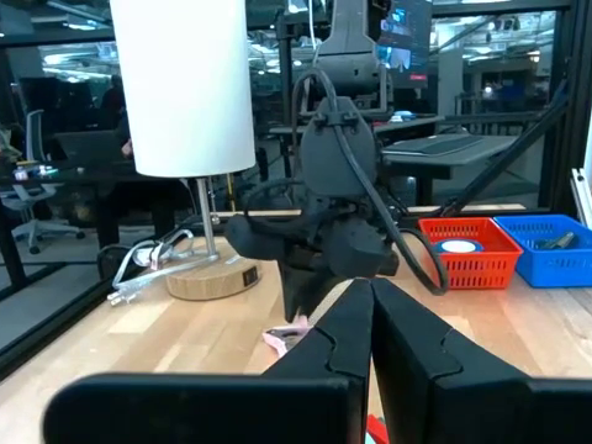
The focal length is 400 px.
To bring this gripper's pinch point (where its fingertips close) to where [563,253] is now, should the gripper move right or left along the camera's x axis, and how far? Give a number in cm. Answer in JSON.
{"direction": "right", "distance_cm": 32.0}

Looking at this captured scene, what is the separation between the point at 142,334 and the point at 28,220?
393.6 centimetres

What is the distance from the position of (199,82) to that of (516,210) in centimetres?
64.1

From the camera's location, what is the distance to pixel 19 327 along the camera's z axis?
7.486ft

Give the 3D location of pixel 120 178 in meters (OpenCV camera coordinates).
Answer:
(-0.825, -0.206, 1.962)

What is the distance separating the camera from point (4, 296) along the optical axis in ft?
8.948

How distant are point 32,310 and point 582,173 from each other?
280.7cm

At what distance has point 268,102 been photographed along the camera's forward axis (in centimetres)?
281.7

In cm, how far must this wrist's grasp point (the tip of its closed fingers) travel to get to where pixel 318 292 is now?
31.3

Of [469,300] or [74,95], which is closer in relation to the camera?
[469,300]

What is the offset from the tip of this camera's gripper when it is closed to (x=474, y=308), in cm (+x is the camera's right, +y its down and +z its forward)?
(19.6, 8.5, 35.5)

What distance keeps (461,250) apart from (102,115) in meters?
3.933

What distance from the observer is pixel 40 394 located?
0.393 metres

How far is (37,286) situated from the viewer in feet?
9.292

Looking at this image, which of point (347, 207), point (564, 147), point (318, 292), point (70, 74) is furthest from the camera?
point (70, 74)

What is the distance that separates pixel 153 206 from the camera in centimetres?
219.3

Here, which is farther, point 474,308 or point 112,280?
point 112,280

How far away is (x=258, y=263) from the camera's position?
59.5 centimetres

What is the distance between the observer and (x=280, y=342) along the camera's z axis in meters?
0.430

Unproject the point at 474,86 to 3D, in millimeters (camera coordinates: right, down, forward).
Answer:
(1423, -1078, 3072)

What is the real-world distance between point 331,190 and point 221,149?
0.216m

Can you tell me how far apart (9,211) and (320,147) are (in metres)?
4.269

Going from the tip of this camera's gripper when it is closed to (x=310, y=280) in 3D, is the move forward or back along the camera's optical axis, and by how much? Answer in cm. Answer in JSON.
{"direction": "forward", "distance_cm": 29.5}

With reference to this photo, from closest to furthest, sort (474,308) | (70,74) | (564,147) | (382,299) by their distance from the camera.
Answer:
1. (382,299)
2. (474,308)
3. (564,147)
4. (70,74)

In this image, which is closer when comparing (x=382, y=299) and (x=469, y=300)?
(x=382, y=299)

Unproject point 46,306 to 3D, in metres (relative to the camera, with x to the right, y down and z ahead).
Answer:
(-1.493, 0.509, 2.512)

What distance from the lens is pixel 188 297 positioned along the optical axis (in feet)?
1.806
